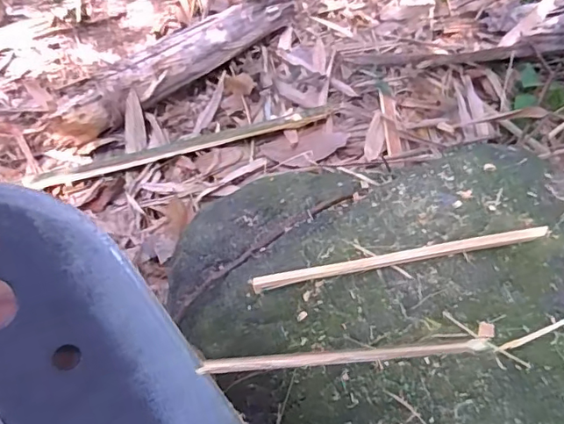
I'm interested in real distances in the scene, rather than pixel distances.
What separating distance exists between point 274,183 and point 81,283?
1.095ft

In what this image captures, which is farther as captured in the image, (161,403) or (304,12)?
(304,12)

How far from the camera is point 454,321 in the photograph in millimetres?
361

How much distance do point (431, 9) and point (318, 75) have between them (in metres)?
0.308

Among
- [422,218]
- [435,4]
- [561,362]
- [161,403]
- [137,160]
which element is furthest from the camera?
[435,4]

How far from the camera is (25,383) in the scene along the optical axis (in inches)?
7.61

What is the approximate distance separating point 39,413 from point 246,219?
12.79 inches

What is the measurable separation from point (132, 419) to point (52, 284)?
0.063 metres

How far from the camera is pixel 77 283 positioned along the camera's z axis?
0.667 ft

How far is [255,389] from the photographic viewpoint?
418 millimetres

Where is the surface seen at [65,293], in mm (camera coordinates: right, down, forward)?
(-84, 32, 201)

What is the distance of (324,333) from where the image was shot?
15.53 inches

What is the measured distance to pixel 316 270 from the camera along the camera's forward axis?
395 millimetres

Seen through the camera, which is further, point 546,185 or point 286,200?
point 286,200

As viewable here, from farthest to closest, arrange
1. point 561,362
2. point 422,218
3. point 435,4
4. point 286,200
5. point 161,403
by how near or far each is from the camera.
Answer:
1. point 435,4
2. point 286,200
3. point 422,218
4. point 561,362
5. point 161,403

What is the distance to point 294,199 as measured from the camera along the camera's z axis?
19.66 inches

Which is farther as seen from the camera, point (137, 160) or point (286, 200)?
point (137, 160)

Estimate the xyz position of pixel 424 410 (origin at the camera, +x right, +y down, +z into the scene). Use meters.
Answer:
(0.099, 0.136, 0.344)

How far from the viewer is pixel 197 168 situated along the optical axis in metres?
0.844

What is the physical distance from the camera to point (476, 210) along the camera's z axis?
0.407m

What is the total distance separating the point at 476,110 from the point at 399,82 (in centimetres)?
14.1

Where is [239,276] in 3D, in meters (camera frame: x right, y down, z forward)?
(-0.036, 0.057, 0.448)

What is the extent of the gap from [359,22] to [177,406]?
101.3 cm
